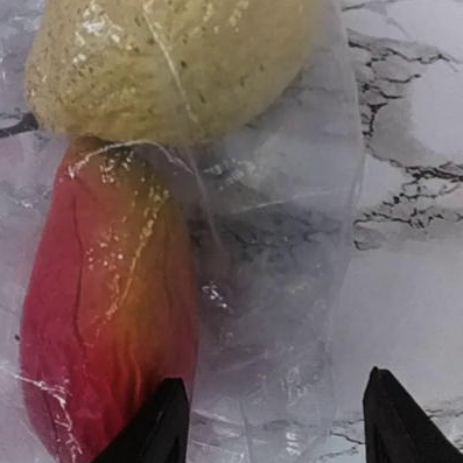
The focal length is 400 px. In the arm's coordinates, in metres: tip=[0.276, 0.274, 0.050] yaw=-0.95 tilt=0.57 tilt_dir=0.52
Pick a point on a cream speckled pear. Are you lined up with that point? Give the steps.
Cream speckled pear: pixel (179, 28)
Where the gripper would land: (266, 349)
Offset right in the picture: about -0.023 m
Offset up in the picture: about 0.090 m
Picture right, in the arm's axes = (cos(yaw), sin(yaw)) = (cos(-0.95), sin(-0.95)) = (0.582, -0.813)
Picture up, in the arm's axes = (-sin(yaw), cos(yaw)) = (0.813, 0.582)
Move = offset right * picture right + offset up * picture up = -0.023 * (0.582, -0.813) + 0.090 * (0.813, 0.582) = (0.060, 0.071) m
New position = tip + move = (0.276, 0.274) + (0.060, 0.071) = (0.336, 0.345) m
Distance to move = sqrt(0.060^2 + 0.071^2) = 0.093 m
Lined up (within 0.02 m)? 0.093 >= 0.02, so no
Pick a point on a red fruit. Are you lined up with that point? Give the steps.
Red fruit: pixel (109, 316)
Where the gripper would land: (266, 349)
Offset right in the picture: about -0.038 m
Offset up in the picture: about 0.022 m
Picture right, in the arm's axes = (cos(yaw), sin(yaw)) = (cos(-0.95), sin(-0.95)) = (0.582, -0.813)
Picture up, in the arm's axes = (-sin(yaw), cos(yaw)) = (0.813, 0.582)
Move = offset right * picture right + offset up * picture up = -0.038 * (0.582, -0.813) + 0.022 * (0.813, 0.582) = (-0.004, 0.044) m
New position = tip + move = (0.276, 0.274) + (-0.004, 0.044) = (0.272, 0.318) m
Distance to move = sqrt((-0.004)^2 + 0.044^2) = 0.044 m
Lined up (within 0.02 m)? 0.044 >= 0.02, so no
